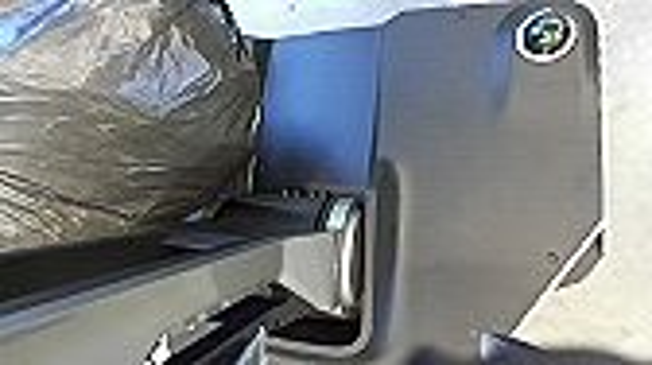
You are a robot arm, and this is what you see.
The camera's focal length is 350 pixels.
Can you tell how far point (223, 242) is from the camera?
[A] 50 cm [B] 198 cm [C] 99 cm [D] 25 cm
D

If I'm looking through this camera, how far away is point (168, 203)?
[A] 54 cm [B] 29 cm
B

Camera-to-point (510, 25) range?
[A] 37 cm [B] 20 cm
A

how far is point (91, 203) from point (223, 242) in real life
[A] 11 cm [B] 6 cm
A

How far is point (110, 60) from where the picture was taken?
[A] 48 cm [B] 23 cm [C] 6 cm [D] 12 cm
B

Give me the depth of point (467, 56).
[A] 38 cm [B] 22 cm
A

Distance from point (467, 56) to point (168, 203)?
[A] 34 cm [B] 64 cm
A

